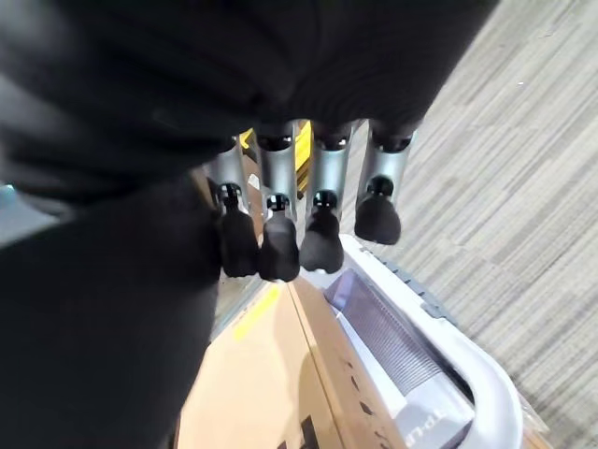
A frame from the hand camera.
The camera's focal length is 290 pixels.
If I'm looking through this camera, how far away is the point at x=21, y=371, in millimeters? The point at x=21, y=371 sits about 65 millimeters away.
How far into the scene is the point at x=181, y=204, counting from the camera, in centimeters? The point at x=181, y=204 sits about 7.9 centimeters away.
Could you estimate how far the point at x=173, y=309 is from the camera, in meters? About 0.076 meters from the camera.
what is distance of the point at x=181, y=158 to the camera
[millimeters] The point at x=181, y=158 sits about 65 millimeters away.
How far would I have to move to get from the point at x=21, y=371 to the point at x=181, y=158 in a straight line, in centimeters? My estimate is 5.9 centimeters.
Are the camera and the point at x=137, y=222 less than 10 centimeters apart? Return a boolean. True
